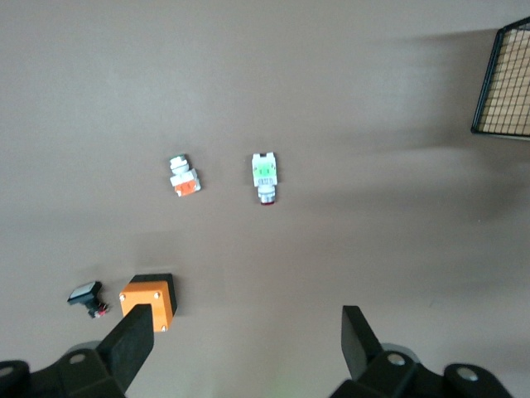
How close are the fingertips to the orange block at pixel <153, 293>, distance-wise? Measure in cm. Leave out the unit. 41.4
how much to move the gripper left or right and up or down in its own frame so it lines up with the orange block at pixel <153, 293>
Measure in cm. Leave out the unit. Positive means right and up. (-17.8, -12.0)
